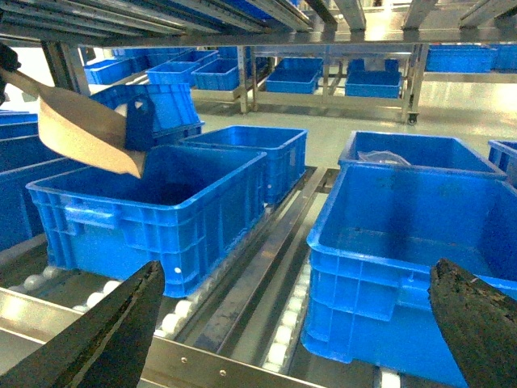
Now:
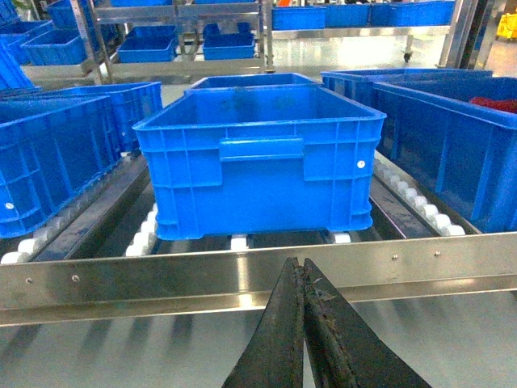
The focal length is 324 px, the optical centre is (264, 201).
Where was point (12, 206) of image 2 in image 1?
[179, 271]
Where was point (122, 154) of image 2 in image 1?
[264, 206]
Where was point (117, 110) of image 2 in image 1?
[269, 164]
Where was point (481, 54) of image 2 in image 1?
out of view
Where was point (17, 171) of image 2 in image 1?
[189, 240]
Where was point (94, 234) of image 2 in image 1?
[242, 318]
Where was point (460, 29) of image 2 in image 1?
out of view
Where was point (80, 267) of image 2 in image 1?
[231, 366]
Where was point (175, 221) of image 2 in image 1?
[327, 339]
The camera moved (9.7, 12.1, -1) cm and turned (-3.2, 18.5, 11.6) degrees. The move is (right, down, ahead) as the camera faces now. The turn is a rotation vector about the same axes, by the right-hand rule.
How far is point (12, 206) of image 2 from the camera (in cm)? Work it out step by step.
Match in image 1: (179, 271)
Lens distortion: small
Corrected for the turn = (179, 271) rotated by (3.2, -18.5, -11.6) degrees = (72, 290)
Parallax in y = 290 - 206 = 84 px
Pixels from centre = 290 - 201 = 89 px
Depth = (focal length × move down - pixels from centre × move ahead) / parallax = (324 × 12.1 - 89 × (-1)) / 84 = (3920.4 - (-89)) / 84 = 4009.4 / 84 = 47.7 cm
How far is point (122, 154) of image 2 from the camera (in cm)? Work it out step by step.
Match in image 1: (264, 206)
Lens distortion: small
Corrected for the turn = (264, 206) rotated by (3.2, -18.5, -11.6) degrees = (155, 199)
Parallax in y = 199 - 154 = 45 px
Pixels from centre = 199 - 201 = -2 px
Depth = (focal length × move down - pixels from centre × move ahead) / parallax = (324 × 12.1 - (-2) × (-1)) / 45 = (3920.4 - 2) / 45 = 3918.4 / 45 = 87.1 cm
